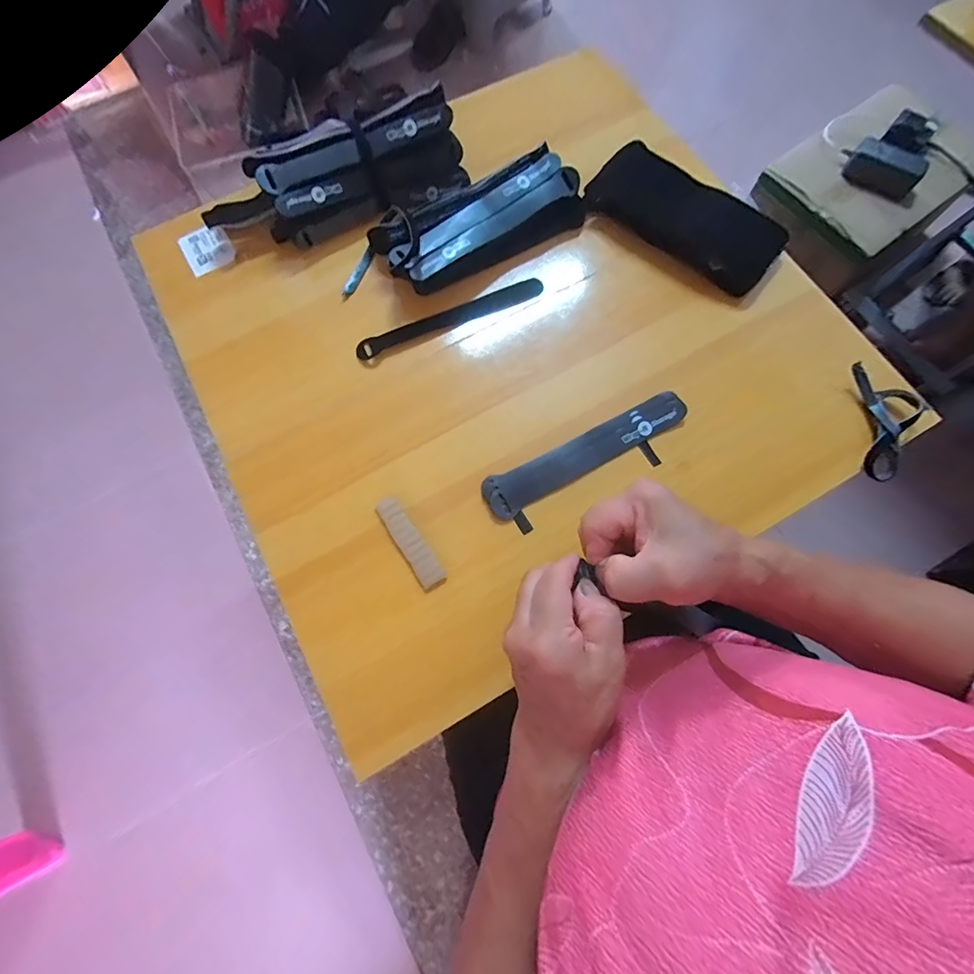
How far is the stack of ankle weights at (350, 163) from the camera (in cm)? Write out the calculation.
Endpoints: (203, 223), (451, 127)
True size ≈ 27.0 cm
Size in the image = √((451 - 203)² + (223 - 127)²) = 266 px
Focal length ≈ 440 px
Distance from the camera = focal length × true size / size in the image = 440 × 27.0 / 266 = 44.7 cm
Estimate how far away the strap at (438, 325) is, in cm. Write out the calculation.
Endpoints: (355, 354), (543, 283)
True size ≈ 20.2 cm
Size in the image = √((543 - 355)² + (354 - 283)²) = 201 px
Distance from the camera = focal length × true size / size in the image = 440 × 20.2 / 201 = 44.2 cm
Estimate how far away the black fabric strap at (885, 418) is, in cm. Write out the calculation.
Endpoints: (861, 362), (874, 481)
True size ≈ 10.8 cm
Size in the image = √((874 - 861)² + (481 - 362)²) = 120 px
Distance from the camera = focal length × true size / size in the image = 440 × 10.8 / 120 = 39.6 cm
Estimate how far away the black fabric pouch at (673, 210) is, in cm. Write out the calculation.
Endpoints: (600, 169), (769, 269)
True size ≈ 20.6 cm
Size in the image = √((769 - 600)² + (269 - 169)²) = 196 px
Distance from the camera = focal length × true size / size in the image = 440 × 20.6 / 196 = 46.2 cm
